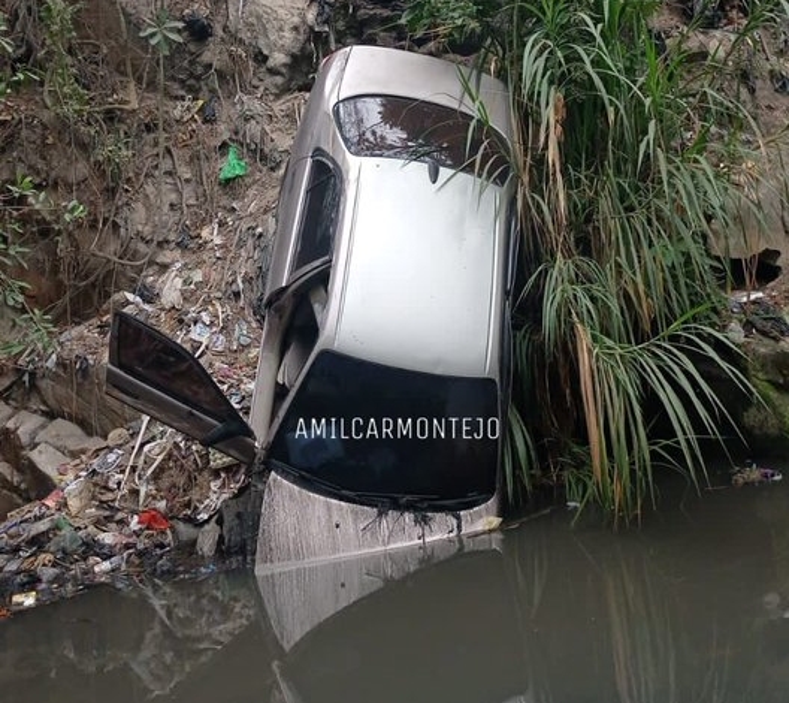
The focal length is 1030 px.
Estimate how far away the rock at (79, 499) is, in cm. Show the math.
Edges: (78, 478), (78, 515)
True size: about 19.3 cm
Size in pixels = 515 - 478 = 37 px
Distance from the camera = focal length * true size / size in pixels = 1030 * 19.3 / 37 = 537.3 cm
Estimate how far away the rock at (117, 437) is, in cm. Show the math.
Edges: (106, 437), (131, 437)
True size: about 14.1 cm
Size in pixels = 131 - 106 = 25 px
Distance from the camera = focal length * true size / size in pixels = 1030 * 14.1 / 25 = 580.9 cm
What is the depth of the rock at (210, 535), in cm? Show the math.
Edges: (215, 516), (204, 558)
True size: about 20.2 cm
Size in pixels = sqrt((215 - 204)^2 + (558 - 516)^2) = 43 px
Distance from the camera = focal length * true size / size in pixels = 1030 * 20.2 / 43 = 483.9 cm
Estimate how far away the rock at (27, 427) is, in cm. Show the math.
Edges: (44, 416), (23, 446)
True size: about 23.4 cm
Size in pixels = sqrt((44 - 23)^2 + (446 - 416)^2) = 37 px
Distance from the camera = focal length * true size / size in pixels = 1030 * 23.4 / 37 = 651.4 cm
